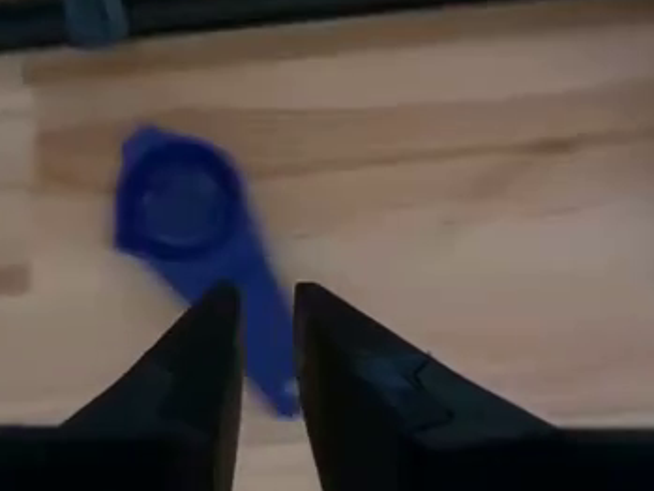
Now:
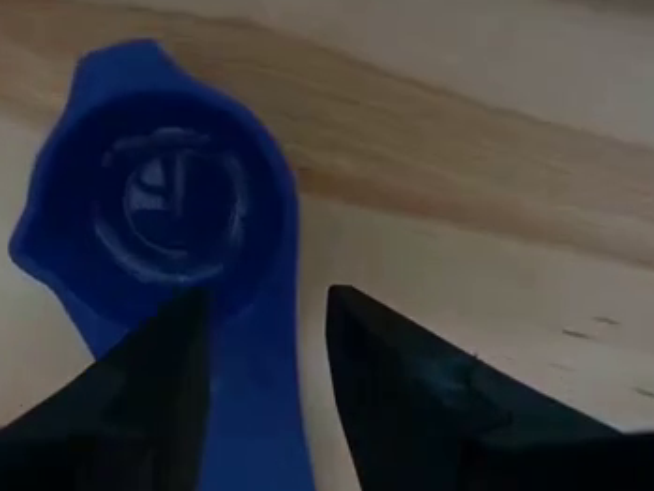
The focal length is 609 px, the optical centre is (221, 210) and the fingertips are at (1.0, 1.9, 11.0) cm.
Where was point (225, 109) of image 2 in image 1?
[202, 146]
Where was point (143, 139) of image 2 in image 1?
[162, 177]
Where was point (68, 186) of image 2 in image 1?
[132, 207]
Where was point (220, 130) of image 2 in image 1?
[198, 159]
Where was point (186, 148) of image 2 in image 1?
[183, 175]
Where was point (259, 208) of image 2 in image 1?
[228, 192]
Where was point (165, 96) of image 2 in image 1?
[168, 148]
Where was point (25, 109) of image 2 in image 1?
[95, 187]
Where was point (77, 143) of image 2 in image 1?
[131, 185]
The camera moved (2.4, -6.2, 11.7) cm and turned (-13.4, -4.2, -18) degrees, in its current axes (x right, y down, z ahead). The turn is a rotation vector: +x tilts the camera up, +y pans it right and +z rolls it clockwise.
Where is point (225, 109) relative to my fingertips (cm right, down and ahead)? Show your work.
Same point in image 1: (202, 146)
Lens distortion: small
With the camera's turn undone = (202, 146) rotated by (13.4, 4.2, 18) degrees = (291, 2)
Disparity in y = 2 - 109 = -107 px
Pixels from centre = 2 - 210 = -208 px
Depth = (focal length × move down - pixels from centre × move ahead) / disparity = (609 × (-6.2) - (-208) × 11.7) / (-107) = (-3775.8 - (-2433.6)) / (-107) = -1342.2 / (-107) = 12.5 cm
Right of the camera = (x - centre x) × depth / focal length = (225 - 221) × 12.5 / 609 = 0.1 cm
Down from the camera = (y - centre y) × depth / focal length = (109 - 210) × 12.5 / 609 = -2.1 cm
Offset = (right, down, depth) - fingertips = (0.1, -2.1, 12.5) - (1.0, 1.9, 11.0) = (-0.9, -4.0, 1.5) cm
Between the fingers? no
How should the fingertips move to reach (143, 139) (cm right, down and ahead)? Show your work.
Same point in image 1: (162, 177)
Lens distortion: small
With the camera's turn undone = (162, 177) rotated by (13.4, 4.2, 18) degrees = (241, 22)
Disparity in y = 22 - 139 = -117 px
Pixels from centre = 22 - 210 = -188 px
Depth = (focal length × move down - pixels from centre × move ahead) / disparity = (609 × (-6.2) - (-188) × 11.7) / (-117) = (-3775.8 - (-2199.6)) / (-117) = -1576.2 / (-117) = 13.5 cm
Right of the camera = (x - centre x) × depth / focal length = (143 - 221) × 13.5 / 609 = -1.7 cm
Down from the camera = (y - centre y) × depth / focal length = (139 - 210) × 13.5 / 609 = -1.6 cm
Offset = (right, down, depth) - fingertips = (-1.7, -1.6, 13.5) - (1.0, 1.9, 11.0) = (-2.7, -3.5, 2.5) cm
Between the fingers? no
